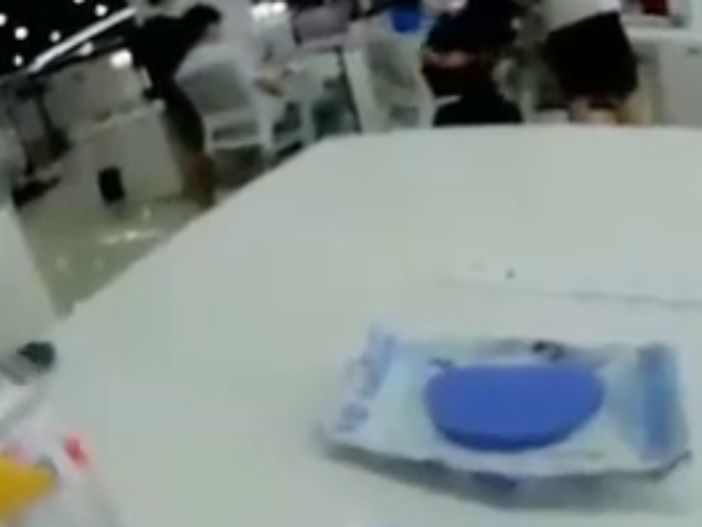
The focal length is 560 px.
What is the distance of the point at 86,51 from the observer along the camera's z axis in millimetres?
4801

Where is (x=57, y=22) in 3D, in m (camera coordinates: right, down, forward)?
(-2.754, -2.505, 4.643)

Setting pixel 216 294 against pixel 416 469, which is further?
pixel 216 294

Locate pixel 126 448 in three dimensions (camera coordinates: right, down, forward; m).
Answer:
(-0.163, 0.128, 0.367)

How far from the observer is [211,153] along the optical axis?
3.117 meters

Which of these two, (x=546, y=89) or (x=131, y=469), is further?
(x=546, y=89)

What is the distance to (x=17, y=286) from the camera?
5.932ft

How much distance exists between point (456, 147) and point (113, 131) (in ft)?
13.978

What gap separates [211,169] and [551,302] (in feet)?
11.020

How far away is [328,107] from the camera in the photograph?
3.291 metres

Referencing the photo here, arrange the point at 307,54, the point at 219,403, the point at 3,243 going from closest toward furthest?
1. the point at 219,403
2. the point at 3,243
3. the point at 307,54

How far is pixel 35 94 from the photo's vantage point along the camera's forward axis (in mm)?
4765

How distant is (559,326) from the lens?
15.47 inches

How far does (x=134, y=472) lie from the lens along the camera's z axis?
34.2cm

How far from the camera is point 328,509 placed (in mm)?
282

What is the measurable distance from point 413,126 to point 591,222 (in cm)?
206.3

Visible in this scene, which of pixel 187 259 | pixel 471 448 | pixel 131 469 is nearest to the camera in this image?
pixel 471 448

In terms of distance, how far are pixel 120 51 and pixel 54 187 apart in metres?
1.443

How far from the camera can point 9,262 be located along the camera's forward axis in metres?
1.790

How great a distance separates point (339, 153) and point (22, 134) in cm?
503.7

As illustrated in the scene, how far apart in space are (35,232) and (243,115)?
2815 mm

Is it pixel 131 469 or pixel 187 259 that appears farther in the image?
pixel 187 259

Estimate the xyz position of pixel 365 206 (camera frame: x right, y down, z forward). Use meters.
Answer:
(0.019, -0.074, 0.719)
